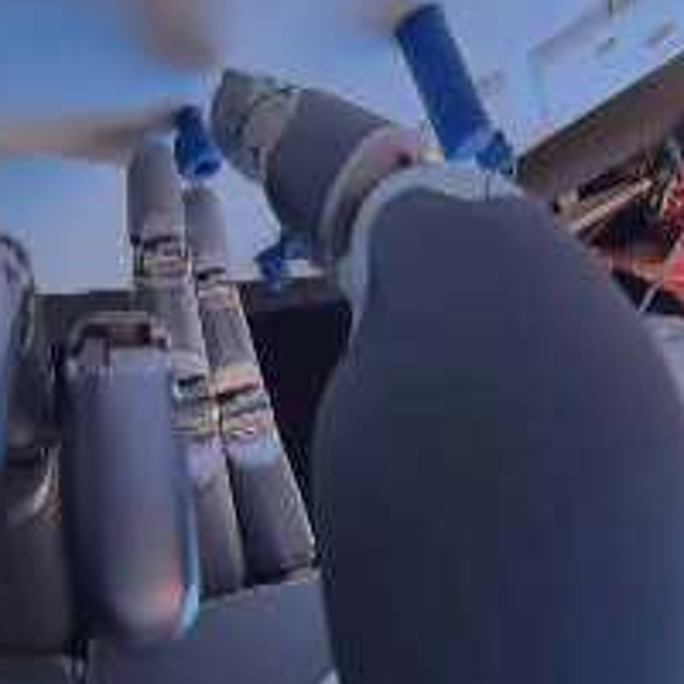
Query: Hey, which is nearer the camera, the blue peg near (x=442, y=83) or pixel (x=87, y=18)?
Result: Pixel (x=87, y=18).
Query: Distance, pixel (x=637, y=193) to the blue peg near (x=442, y=83)? (Unit: inches)
Result: 69.3 inches.
Query: How far is pixel (x=620, y=94) to pixel (x=196, y=111)? (Unit: inches)
Result: 14.1 inches.
Query: Seen from the camera, which is farther off, pixel (x=196, y=111) or pixel (x=620, y=94)?
Result: Pixel (x=620, y=94).
Query: Is pixel (x=326, y=15) in excess of 10 inches from the lens?
Result: No.
Query: Give me the depth of pixel (x=241, y=49). (Unit: inches)
Result: 4.6 inches.
Query: what's the real distance pixel (x=326, y=15) to pixel (x=299, y=11)
(Unit: inches)
Result: 0.4 inches.
